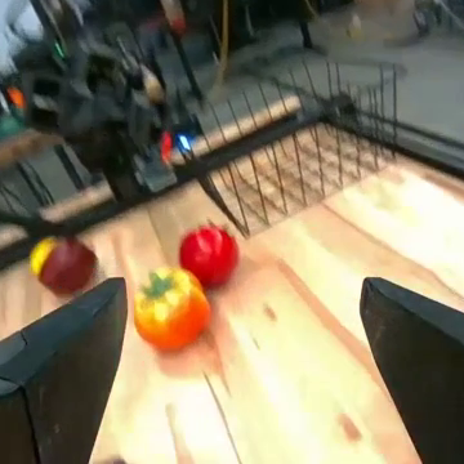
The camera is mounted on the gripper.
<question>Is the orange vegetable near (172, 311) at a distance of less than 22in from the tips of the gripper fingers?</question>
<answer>Yep</answer>
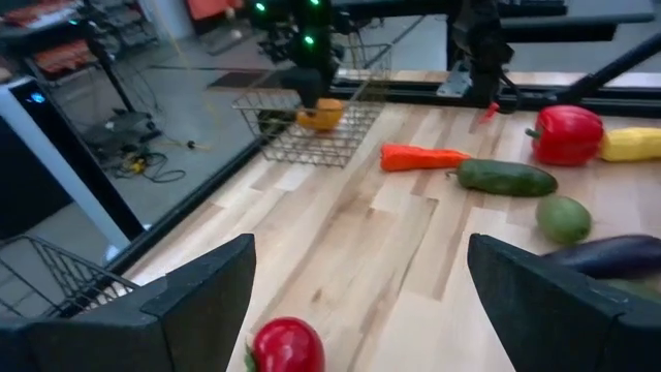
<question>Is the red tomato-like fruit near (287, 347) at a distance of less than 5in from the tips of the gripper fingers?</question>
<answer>Nope</answer>
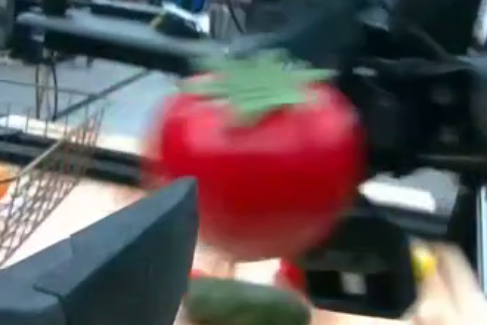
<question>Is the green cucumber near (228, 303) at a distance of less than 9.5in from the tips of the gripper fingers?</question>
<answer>Nope</answer>
